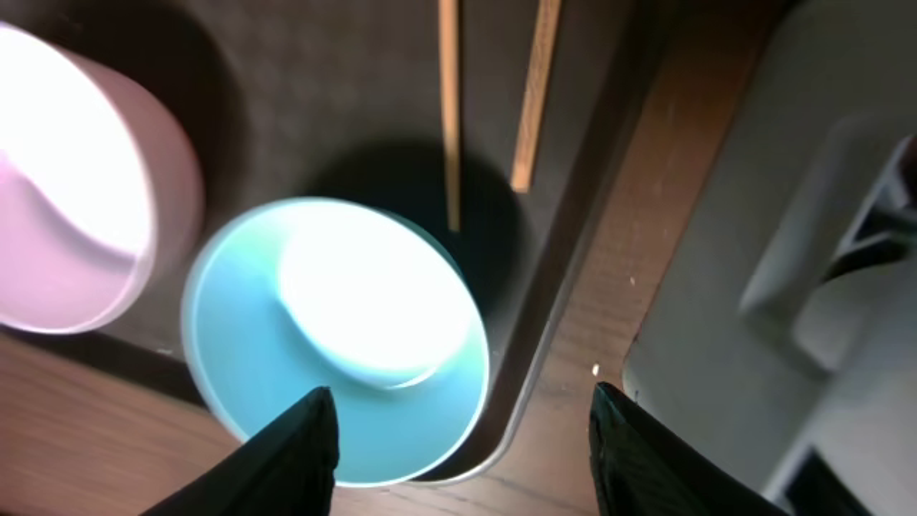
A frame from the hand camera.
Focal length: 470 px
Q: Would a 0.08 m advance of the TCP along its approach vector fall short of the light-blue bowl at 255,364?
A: Yes.
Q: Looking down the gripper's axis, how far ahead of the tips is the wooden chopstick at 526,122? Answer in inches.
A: 4.6 in.
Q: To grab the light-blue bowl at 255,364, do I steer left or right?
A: Left.
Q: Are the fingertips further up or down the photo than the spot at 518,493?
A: Up.
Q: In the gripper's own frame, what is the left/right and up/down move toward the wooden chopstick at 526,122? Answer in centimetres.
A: Right by 2.8 cm; up by 4.3 cm.
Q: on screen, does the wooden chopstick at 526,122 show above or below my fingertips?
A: Above.
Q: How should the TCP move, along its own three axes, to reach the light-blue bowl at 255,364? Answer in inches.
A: Left by 3.5 in; down by 2.3 in; forward by 3.8 in.
